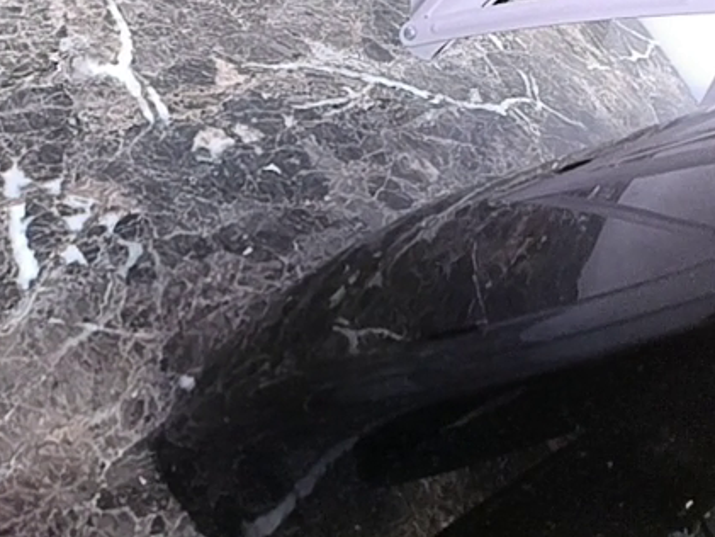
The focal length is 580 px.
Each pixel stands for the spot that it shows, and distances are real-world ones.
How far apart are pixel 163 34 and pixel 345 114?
0.08m

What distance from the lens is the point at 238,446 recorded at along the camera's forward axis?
0.360 feet

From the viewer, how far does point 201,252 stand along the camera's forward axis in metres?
0.17

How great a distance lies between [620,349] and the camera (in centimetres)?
6.6

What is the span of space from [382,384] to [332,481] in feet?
0.08

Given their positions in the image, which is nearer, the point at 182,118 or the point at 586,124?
the point at 182,118

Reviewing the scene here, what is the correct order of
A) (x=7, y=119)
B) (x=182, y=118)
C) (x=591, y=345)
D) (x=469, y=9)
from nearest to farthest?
(x=591, y=345), (x=7, y=119), (x=182, y=118), (x=469, y=9)

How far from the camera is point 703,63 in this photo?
2.014ft

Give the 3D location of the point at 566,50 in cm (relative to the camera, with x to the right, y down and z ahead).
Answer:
(15.7, -16.3, 39.8)

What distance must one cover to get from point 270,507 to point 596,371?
0.07 meters

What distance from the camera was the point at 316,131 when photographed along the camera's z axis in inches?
8.47

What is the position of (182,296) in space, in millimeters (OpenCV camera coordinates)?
(-49, 8, 157)

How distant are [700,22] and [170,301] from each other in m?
0.73

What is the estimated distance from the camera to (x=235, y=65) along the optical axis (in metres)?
0.21

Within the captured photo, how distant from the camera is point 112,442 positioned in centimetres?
12.9

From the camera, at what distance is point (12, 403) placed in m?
0.12

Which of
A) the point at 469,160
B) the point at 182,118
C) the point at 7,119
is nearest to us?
the point at 7,119

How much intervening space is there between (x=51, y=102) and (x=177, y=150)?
4.4 centimetres

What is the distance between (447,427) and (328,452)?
24 millimetres

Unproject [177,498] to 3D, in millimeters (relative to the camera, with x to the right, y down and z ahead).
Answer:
(-44, 56, 130)

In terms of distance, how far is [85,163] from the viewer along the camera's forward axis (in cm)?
15.9

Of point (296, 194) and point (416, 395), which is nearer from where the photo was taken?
point (416, 395)

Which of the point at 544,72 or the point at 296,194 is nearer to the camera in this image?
the point at 296,194
